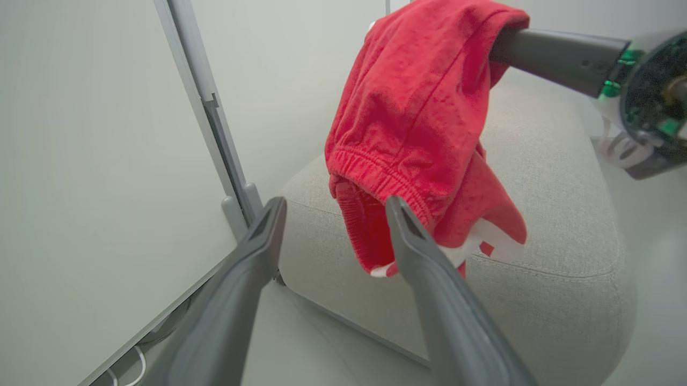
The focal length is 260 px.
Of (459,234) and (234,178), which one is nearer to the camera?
(459,234)

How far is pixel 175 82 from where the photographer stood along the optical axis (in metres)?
0.547

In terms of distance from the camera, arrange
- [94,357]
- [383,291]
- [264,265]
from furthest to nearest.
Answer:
1. [94,357]
2. [383,291]
3. [264,265]

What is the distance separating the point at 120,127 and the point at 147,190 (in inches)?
5.32

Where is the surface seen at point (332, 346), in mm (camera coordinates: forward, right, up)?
(567, -26, -356)

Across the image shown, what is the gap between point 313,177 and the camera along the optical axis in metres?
0.511

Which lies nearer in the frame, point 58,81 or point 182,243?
point 58,81

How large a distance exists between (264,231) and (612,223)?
43.4 cm

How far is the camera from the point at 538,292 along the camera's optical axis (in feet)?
0.918

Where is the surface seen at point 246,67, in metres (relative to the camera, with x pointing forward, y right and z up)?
(0.686, -0.260, 0.311)

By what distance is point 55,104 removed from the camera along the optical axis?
394 millimetres

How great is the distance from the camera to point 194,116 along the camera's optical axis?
59.5cm

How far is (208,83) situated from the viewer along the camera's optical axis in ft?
2.008

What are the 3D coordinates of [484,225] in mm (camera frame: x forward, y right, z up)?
(173, 93, -28)

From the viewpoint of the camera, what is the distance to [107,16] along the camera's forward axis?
43.0 centimetres

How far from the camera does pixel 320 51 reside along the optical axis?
930 millimetres

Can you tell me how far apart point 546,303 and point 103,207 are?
27.78 inches

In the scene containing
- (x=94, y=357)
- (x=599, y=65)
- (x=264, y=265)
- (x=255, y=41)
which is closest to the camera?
(x=264, y=265)

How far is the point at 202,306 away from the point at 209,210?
0.683 m

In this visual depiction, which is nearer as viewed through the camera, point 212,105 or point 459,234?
point 459,234

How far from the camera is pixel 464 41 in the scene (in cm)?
11.8

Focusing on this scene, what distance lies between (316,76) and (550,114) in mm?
714

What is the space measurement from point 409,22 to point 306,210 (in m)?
0.364
